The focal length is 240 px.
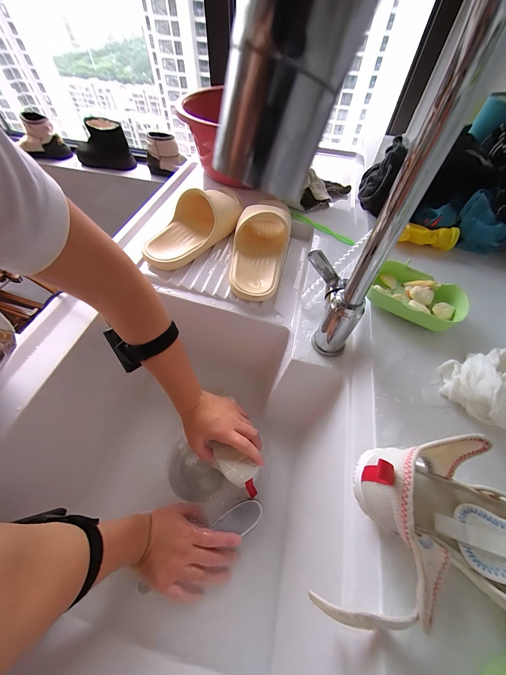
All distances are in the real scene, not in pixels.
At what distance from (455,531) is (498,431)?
124 mm

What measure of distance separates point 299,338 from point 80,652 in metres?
0.450

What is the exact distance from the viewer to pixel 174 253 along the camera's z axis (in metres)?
0.455

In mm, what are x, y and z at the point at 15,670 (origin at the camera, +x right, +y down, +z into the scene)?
(-220, 308, 227)

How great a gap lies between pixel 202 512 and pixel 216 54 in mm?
1201

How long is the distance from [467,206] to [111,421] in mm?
706

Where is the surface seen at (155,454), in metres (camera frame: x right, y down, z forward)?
(-0.179, 0.214, 0.450)

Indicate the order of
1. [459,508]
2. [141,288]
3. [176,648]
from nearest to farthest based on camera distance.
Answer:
[459,508], [141,288], [176,648]

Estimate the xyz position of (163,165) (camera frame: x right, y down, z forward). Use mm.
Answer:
(-359, -690, 983)

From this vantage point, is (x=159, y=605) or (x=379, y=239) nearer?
(x=379, y=239)

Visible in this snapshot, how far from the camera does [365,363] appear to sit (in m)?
0.307

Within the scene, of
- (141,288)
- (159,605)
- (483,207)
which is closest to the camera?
(141,288)

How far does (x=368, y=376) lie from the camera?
28.9 cm

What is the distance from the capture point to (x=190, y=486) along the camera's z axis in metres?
0.423

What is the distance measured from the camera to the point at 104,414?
45.5cm

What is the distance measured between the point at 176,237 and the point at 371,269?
1.209 ft

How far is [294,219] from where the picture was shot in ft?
1.768

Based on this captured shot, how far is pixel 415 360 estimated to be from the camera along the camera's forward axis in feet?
0.971

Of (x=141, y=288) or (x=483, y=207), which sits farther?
(x=483, y=207)

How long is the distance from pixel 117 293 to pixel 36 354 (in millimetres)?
190

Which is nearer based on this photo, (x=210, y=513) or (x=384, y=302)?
(x=384, y=302)

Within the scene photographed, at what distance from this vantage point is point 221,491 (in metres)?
0.407

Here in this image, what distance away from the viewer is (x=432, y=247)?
0.408 meters
